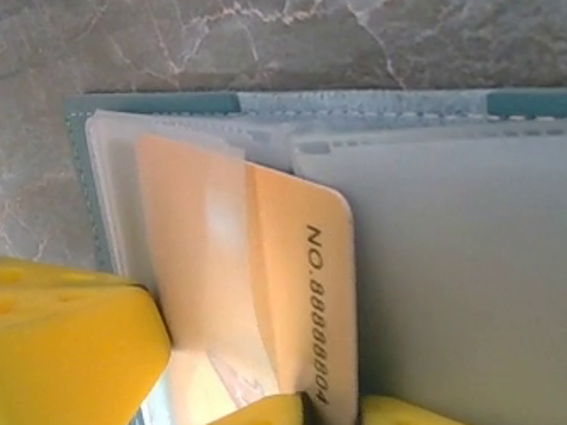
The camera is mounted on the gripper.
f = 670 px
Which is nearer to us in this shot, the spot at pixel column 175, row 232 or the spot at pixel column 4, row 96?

The spot at pixel column 175, row 232.

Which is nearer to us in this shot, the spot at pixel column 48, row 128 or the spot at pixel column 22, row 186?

The spot at pixel column 48, row 128.

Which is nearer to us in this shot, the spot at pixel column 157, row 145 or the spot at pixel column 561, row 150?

The spot at pixel column 561, row 150.

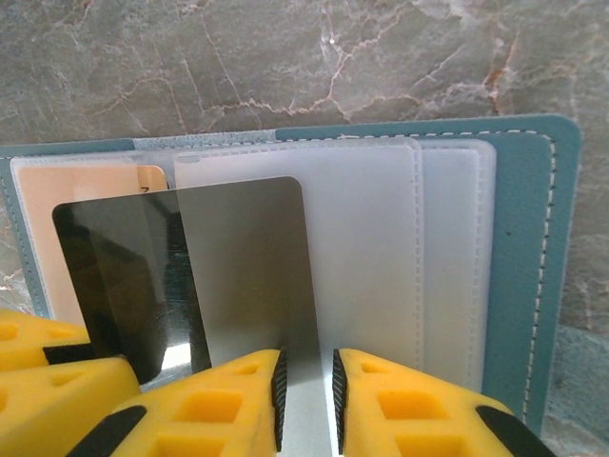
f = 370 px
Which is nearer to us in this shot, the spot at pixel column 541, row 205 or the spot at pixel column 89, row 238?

The spot at pixel column 541, row 205.

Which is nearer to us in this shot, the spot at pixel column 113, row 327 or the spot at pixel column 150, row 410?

The spot at pixel column 150, row 410.

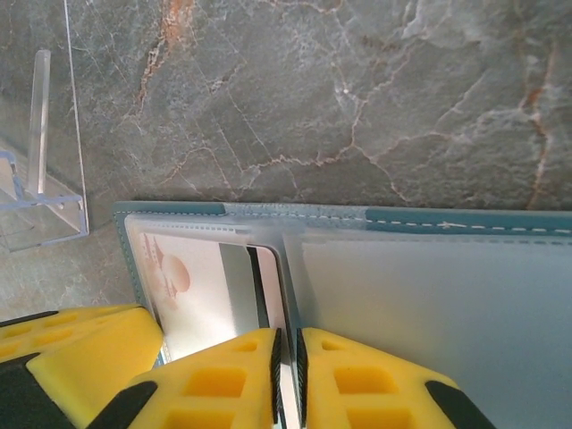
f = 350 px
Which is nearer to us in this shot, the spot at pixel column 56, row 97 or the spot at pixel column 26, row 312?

The spot at pixel column 56, row 97.

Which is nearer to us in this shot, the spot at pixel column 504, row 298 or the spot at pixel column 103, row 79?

The spot at pixel column 504, row 298.

